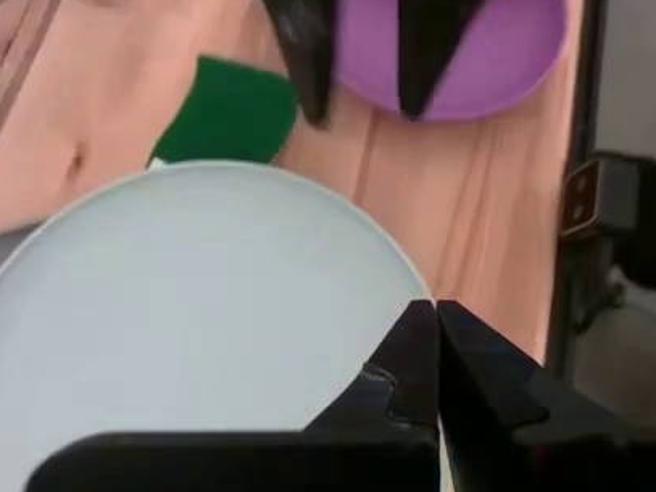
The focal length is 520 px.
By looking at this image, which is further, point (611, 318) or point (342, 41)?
point (611, 318)

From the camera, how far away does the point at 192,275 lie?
300 mm

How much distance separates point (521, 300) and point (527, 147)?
0.11 m

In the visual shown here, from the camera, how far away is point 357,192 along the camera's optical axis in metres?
0.34

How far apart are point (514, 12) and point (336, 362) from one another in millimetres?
284

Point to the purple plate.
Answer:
[471,31]

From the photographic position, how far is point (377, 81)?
1.189 feet

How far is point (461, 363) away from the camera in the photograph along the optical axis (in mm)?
77

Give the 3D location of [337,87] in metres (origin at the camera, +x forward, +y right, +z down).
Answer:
(0.362, 0.007, -0.110)

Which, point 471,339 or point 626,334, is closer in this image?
point 471,339

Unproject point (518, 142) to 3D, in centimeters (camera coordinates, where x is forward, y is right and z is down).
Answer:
(35.7, 13.5, -7.3)

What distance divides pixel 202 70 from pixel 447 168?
177mm

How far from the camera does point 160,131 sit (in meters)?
0.35

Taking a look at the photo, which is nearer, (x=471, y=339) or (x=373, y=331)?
(x=471, y=339)

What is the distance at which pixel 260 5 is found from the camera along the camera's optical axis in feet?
1.23

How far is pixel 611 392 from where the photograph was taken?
1.04 metres

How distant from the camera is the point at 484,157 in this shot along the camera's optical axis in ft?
1.16

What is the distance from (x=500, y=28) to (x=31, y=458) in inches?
15.56
